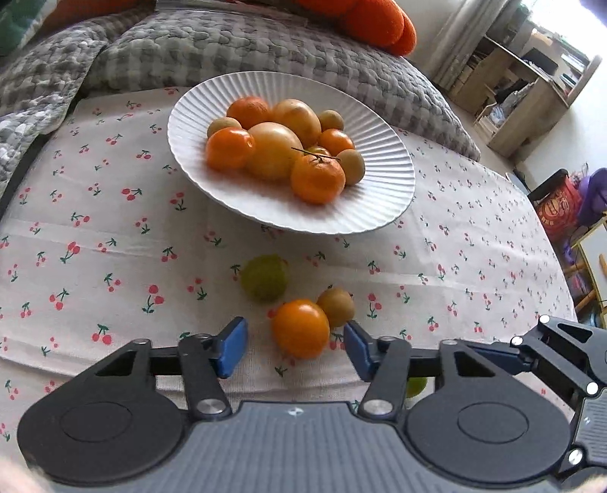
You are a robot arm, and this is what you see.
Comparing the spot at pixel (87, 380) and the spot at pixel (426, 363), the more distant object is the spot at pixel (426, 363).
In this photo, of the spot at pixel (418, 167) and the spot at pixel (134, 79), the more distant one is the spot at pixel (418, 167).
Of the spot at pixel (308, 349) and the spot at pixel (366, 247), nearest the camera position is the spot at pixel (308, 349).
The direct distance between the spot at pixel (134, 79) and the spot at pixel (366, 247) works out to thirty-one centimetres.
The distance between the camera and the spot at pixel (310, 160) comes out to eighteen centimetres.
